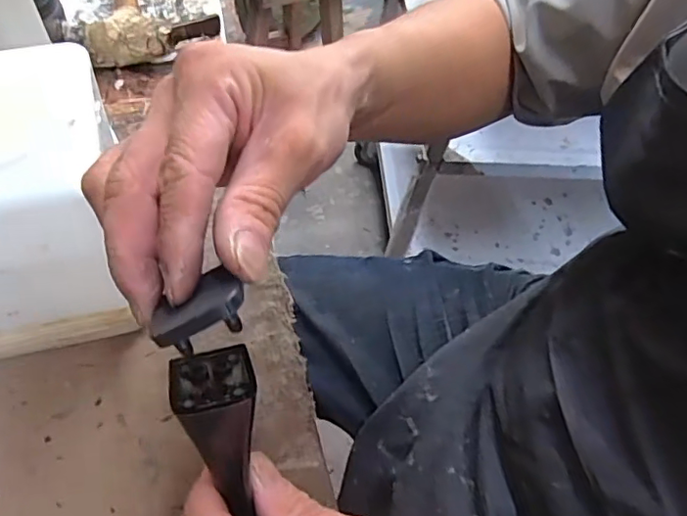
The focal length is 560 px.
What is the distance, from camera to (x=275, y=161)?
0.637 feet

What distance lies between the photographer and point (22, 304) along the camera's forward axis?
0.277 meters

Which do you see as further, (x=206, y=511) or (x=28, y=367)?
(x=28, y=367)

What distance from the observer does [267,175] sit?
19.2 centimetres

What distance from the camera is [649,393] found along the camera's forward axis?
0.294 meters

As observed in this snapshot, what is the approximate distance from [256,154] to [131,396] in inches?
6.75

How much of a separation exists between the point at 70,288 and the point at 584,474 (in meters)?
0.303

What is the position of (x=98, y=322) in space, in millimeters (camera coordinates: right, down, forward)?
(-140, 37, 305)

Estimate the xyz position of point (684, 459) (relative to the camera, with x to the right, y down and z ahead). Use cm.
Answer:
(15.0, 9.0, 28.0)

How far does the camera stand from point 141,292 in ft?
0.591

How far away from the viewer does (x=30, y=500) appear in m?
0.260

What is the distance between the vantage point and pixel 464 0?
356 mm

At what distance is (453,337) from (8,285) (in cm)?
36.9

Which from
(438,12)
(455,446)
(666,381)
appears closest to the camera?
(666,381)

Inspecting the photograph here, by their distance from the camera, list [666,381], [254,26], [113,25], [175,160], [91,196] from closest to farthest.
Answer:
1. [175,160]
2. [91,196]
3. [666,381]
4. [113,25]
5. [254,26]

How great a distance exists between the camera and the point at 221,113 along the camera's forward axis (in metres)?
0.183

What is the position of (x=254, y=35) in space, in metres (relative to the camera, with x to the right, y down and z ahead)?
(-0.214, -0.533, 1.312)

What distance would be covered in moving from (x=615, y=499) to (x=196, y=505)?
9.06 inches

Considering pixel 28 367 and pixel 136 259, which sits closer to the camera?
pixel 136 259

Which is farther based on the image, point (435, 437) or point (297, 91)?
point (435, 437)

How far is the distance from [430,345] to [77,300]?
1.061 feet

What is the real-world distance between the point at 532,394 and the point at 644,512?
9.0 cm

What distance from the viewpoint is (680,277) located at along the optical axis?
0.868ft
